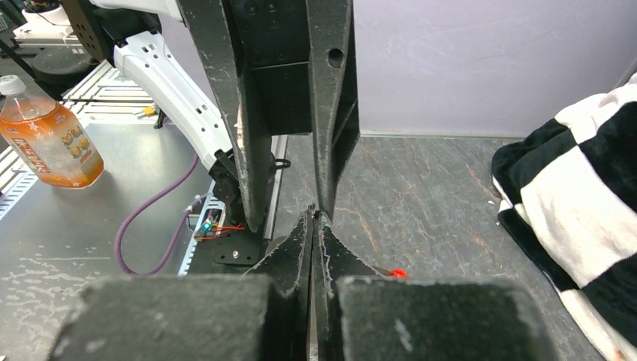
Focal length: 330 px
Prompt: Depth of the surface at (528, 22) from the viewer in centimetres?
Response: 60.9

Prompt: Of the surface at (149, 86) and the surface at (421, 180), which one is farther from the camera?
Response: surface at (421, 180)

Prompt: Between the surface at (511, 149) and the surface at (614, 126), which is nearer the lens?
Response: surface at (614, 126)

Prompt: is the surface at (23, 236) further away than 100 centimetres from cam
(Y/N)
Response: N

Prompt: What's the range from the camera to the surface at (633, 238) in centimetres?
Response: 37.8

Prompt: Report the point-to-point distance between the surface at (421, 180) and the surface at (149, 86). Answer in centimetres.
Response: 47.7

Prompt: Please determine how far apart the surface at (614, 126) and the surface at (511, 149) are. Answer in centimetres.
Response: 19.6

